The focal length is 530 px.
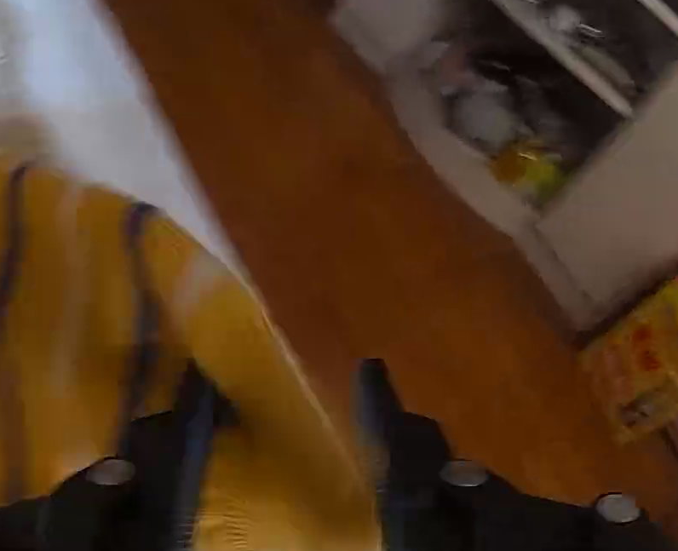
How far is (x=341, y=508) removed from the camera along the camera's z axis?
0.110 meters

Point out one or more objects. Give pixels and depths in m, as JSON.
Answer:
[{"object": "wooden floor", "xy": [319, 159], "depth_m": 1.084}, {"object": "yellow box", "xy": [670, 356], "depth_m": 0.845}]

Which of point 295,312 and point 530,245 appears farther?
point 530,245

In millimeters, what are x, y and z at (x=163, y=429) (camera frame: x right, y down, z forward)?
(-32, 29, 89)

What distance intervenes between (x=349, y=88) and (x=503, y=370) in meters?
0.795

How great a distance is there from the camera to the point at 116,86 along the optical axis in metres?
0.255

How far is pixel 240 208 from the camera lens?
3.029ft

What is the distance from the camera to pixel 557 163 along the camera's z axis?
105.5 cm

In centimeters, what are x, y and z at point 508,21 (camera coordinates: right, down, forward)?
(44.5, -62.8, 116.4)

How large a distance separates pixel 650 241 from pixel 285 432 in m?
1.032

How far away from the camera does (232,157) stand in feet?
3.235

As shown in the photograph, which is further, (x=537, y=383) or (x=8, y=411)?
(x=537, y=383)

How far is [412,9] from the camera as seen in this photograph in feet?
4.156

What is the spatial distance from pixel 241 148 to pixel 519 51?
0.732 meters

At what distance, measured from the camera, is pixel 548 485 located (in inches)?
33.39

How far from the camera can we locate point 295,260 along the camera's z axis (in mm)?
909

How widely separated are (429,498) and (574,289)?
1135 mm

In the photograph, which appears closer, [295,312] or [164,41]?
[295,312]
